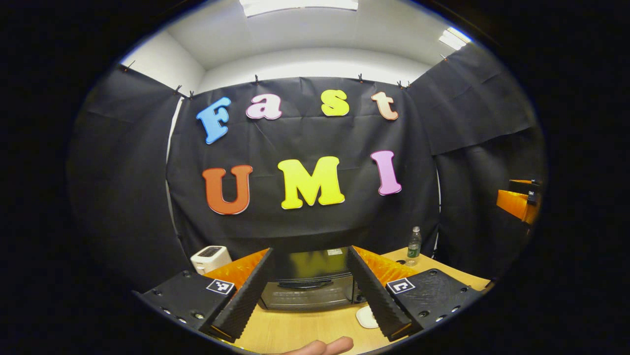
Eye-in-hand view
Question: what depth is the spot at x=363, y=234 at
(in mm) Reply in plain English.
Answer: The spot at x=363, y=234 appears at a camera distance of 800 mm.

Question: Measure the spot at x=309, y=149 to the spot at x=217, y=219, straight line. (in mm) Reply in plain English.
Answer: Between the spot at x=309, y=149 and the spot at x=217, y=219, the distance is 666 mm.

Question: Please estimate how far the spot at x=384, y=127 lies from the spot at x=192, y=171. (in mm) Reply in plain English.
Answer: The direct distance between the spot at x=384, y=127 and the spot at x=192, y=171 works out to 1231 mm.

Question: whether the spot at x=384, y=127 is farther from the viewer than the spot at x=217, y=219
Answer: yes

Question: From the spot at x=363, y=234, how far is the spot at x=337, y=191 in mm? Reply in plain English.
Answer: The spot at x=337, y=191 lies at a distance from the spot at x=363, y=234 of about 316 mm.

Question: Work out how far the spot at x=442, y=215 is from the camera's viewpoint. (in mm) Reply in plain English.
Answer: Judging by eye, the spot at x=442, y=215 is 726 mm from the camera.

Question: In this picture, how far from the camera is the spot at x=192, y=171 in mm? Reply in plain English.
Answer: Along the camera's viewing axis, the spot at x=192, y=171 is 719 mm out.

